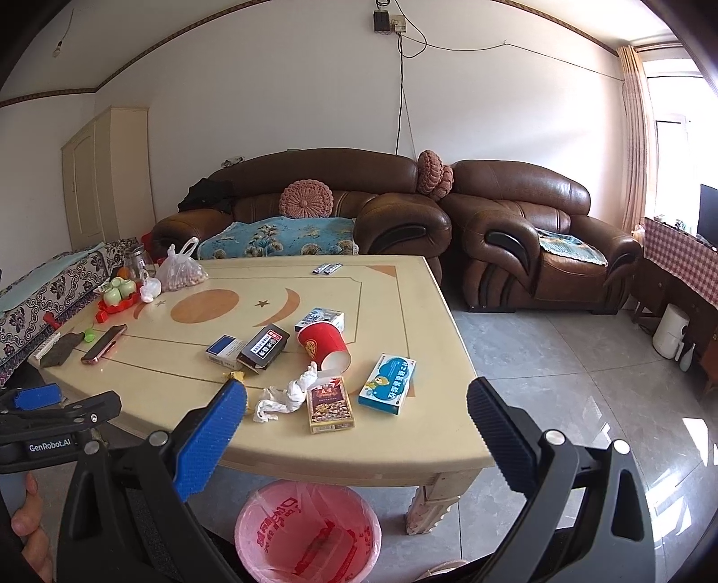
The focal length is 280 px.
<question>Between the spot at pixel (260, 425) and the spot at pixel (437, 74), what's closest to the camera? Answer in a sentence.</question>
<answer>It looks like the spot at pixel (260, 425) is nearer.</answer>
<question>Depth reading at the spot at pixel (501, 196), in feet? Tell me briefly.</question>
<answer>About 5.6 feet from the camera.</answer>
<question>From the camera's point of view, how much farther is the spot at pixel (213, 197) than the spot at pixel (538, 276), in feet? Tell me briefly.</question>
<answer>Around 1.3 feet, I think.</answer>
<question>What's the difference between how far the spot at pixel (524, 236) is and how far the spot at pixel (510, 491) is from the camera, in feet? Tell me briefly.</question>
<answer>Approximately 2.2 feet.</answer>
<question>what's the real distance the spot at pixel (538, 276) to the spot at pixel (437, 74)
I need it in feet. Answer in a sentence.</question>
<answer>I get 5.6 feet.</answer>
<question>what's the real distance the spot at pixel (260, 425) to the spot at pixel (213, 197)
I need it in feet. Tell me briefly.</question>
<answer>Best guess: 6.1 feet.</answer>
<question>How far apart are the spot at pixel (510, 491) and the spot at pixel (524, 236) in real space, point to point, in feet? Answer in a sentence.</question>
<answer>They're about 4.0 feet apart.</answer>
